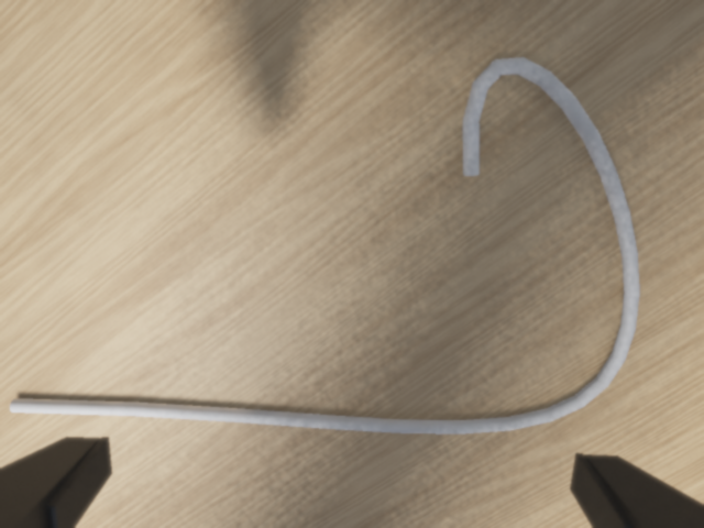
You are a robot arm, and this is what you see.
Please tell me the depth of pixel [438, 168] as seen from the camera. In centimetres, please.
18.6 centimetres.
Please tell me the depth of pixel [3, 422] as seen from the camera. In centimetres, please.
21.6 centimetres.
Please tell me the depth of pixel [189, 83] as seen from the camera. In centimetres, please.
17.5 centimetres.
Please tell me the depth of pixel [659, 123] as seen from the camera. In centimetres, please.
18.2 centimetres.
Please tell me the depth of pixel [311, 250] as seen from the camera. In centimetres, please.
19.5 centimetres.
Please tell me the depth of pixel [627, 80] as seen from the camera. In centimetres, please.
17.7 centimetres.
